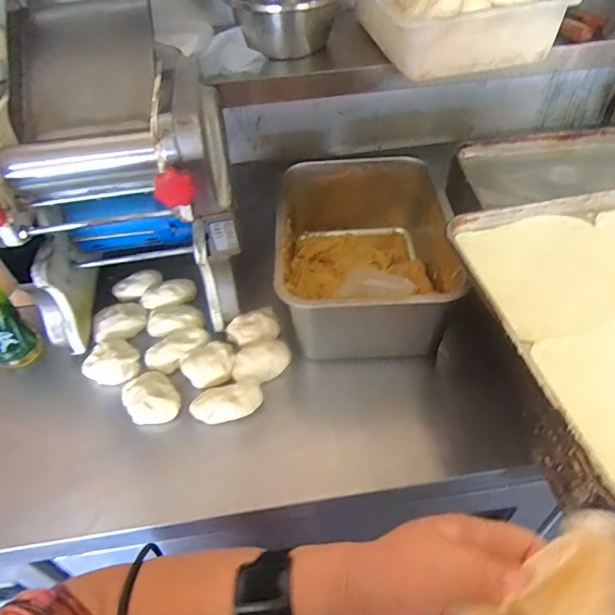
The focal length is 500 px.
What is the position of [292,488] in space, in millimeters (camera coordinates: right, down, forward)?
(-20, 238, 662)

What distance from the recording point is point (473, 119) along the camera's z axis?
120.2 cm

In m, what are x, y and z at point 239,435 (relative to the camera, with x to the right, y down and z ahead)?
(-0.093, 0.175, 0.685)

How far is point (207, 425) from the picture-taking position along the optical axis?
0.683 m

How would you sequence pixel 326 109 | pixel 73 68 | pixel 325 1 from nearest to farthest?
pixel 73 68 < pixel 325 1 < pixel 326 109

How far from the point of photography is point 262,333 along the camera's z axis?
76.3cm

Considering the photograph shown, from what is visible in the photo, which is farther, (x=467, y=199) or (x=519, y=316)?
(x=467, y=199)

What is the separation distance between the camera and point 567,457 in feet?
1.791

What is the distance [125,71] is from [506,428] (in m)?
0.794

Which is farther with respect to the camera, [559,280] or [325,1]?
[325,1]

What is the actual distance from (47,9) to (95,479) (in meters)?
0.630

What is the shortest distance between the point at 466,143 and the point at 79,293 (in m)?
0.672

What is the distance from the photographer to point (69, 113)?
2.314 feet

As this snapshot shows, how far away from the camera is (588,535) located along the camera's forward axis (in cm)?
20.1

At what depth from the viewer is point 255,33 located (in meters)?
0.815

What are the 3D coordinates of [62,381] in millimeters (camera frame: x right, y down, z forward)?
(-372, 111, 755)

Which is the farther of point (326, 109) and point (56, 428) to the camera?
point (326, 109)

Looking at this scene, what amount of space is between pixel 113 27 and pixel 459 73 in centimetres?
51.2

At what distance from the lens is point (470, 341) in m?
0.753

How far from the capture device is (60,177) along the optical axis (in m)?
0.581

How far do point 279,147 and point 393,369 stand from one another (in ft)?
2.083

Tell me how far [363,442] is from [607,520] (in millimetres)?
506

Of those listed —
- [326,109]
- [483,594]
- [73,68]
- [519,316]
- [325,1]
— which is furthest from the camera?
[326,109]
